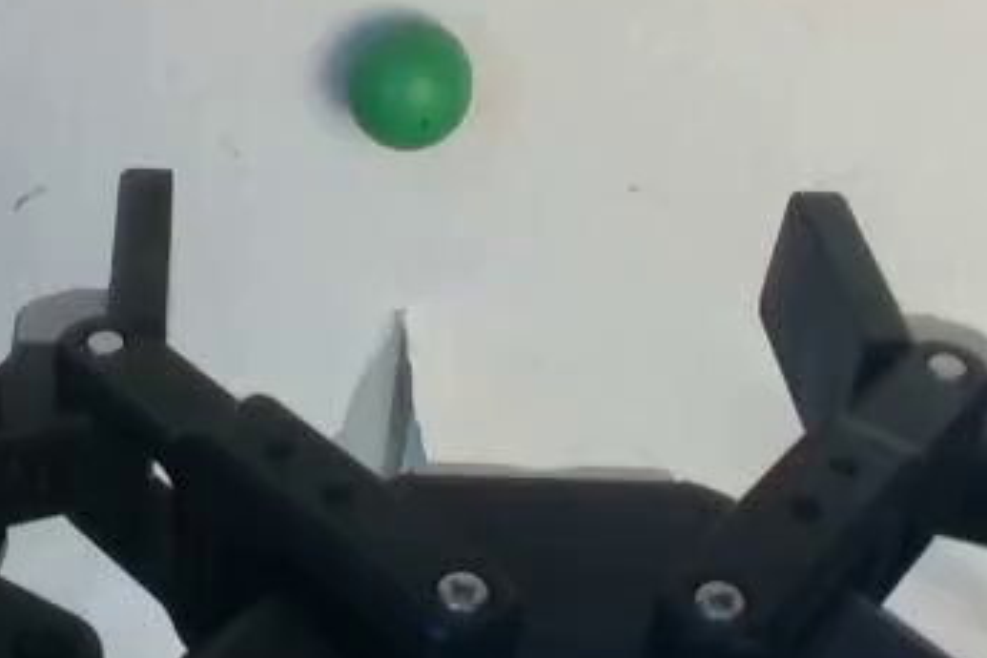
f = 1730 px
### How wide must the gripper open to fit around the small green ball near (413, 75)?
4.0 cm.

